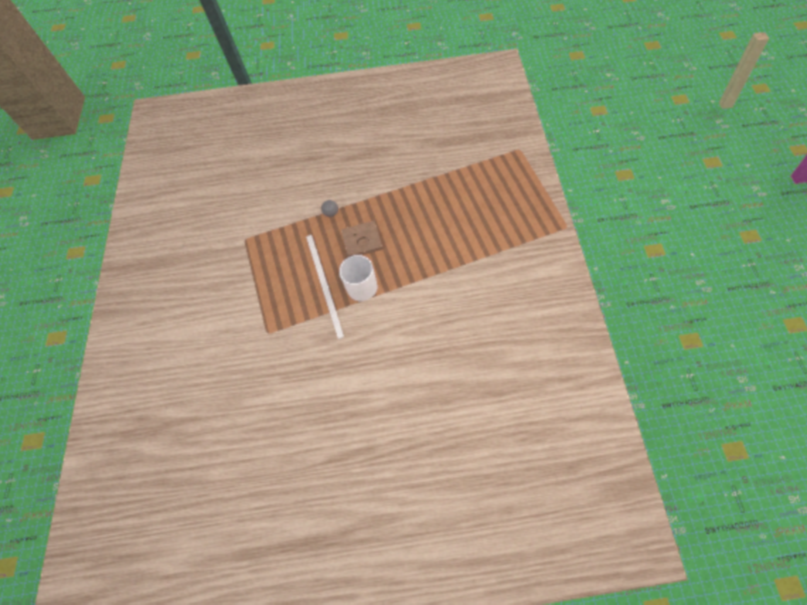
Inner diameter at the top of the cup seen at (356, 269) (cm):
5.8
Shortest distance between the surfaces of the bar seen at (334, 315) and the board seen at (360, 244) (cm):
5.5
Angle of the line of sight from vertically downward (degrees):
28
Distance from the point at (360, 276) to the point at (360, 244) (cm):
7.4
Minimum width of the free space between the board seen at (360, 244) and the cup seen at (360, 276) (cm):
4.3
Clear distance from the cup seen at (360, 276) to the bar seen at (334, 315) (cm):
3.3
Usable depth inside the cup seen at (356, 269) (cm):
6.7
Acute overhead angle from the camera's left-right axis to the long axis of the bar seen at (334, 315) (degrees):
71
